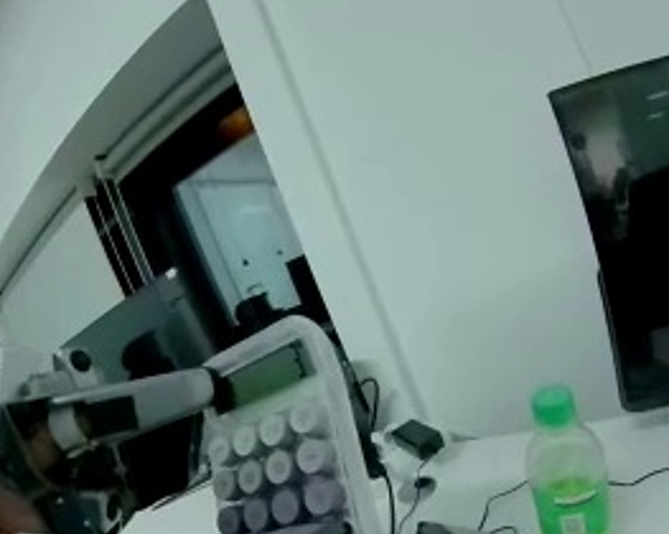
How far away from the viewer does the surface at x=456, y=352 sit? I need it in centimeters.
65.9
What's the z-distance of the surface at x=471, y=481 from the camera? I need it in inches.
19.2
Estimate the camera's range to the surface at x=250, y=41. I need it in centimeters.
72.7
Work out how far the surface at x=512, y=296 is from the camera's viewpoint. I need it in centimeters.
59.9
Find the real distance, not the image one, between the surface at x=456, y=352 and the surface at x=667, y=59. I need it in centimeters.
53.7
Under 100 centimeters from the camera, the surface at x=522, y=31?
yes
